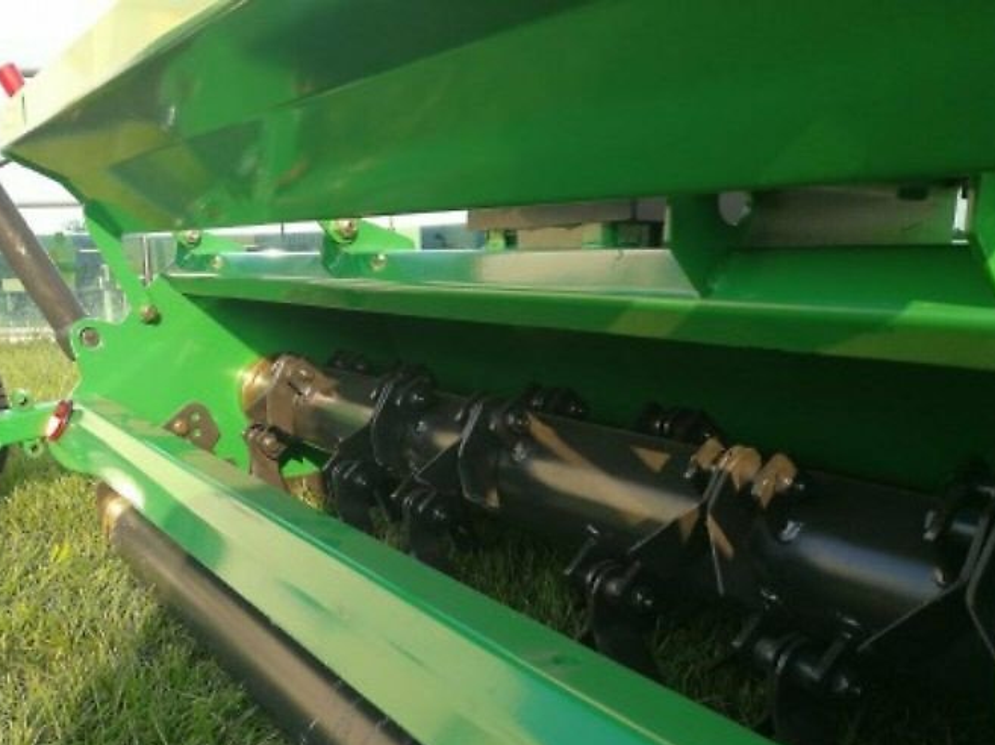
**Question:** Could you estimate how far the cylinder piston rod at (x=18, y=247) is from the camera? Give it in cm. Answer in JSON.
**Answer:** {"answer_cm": 277.5}

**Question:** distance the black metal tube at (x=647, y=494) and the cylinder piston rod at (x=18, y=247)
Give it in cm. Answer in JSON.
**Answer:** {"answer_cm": 136.8}

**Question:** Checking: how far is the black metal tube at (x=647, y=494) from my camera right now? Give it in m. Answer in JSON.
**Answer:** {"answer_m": 1.865}

